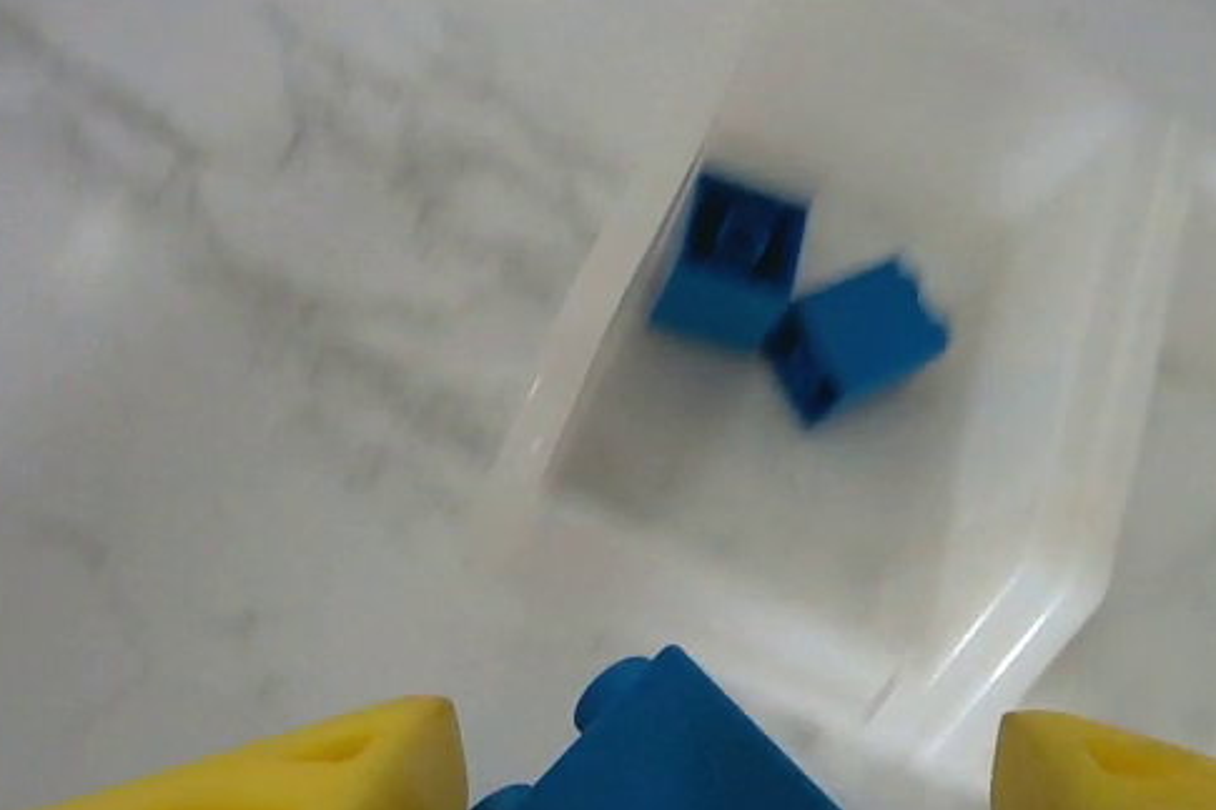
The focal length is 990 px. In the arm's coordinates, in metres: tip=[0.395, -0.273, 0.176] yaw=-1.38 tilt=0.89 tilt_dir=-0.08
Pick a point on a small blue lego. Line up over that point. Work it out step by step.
Small blue lego: at (728, 289)
Where the gripper would land: (731, 755)
Gap right in the picture: about 0.039 m
Gap up in the picture: about 0.123 m
Picture right, in the arm's axes = (cos(yaw), sin(yaw)) = (cos(-1.38), sin(-1.38)) = (0.190, -0.982)
Picture up, in the arm's axes = (-sin(yaw), cos(yaw)) = (0.982, 0.190)
Move = gap right * picture right + gap up * picture up = 0.039 * (0.190, -0.982) + 0.123 * (0.982, 0.190) = (0.128, -0.015) m
New position = tip + move = (0.395, -0.273) + (0.128, -0.015) = (0.523, -0.288) m
Length of the move = sqrt(0.128^2 + (-0.015)^2) = 0.129 m
Lined up to begin with (within 0.02 m)? 0.129 >= 0.02, so no
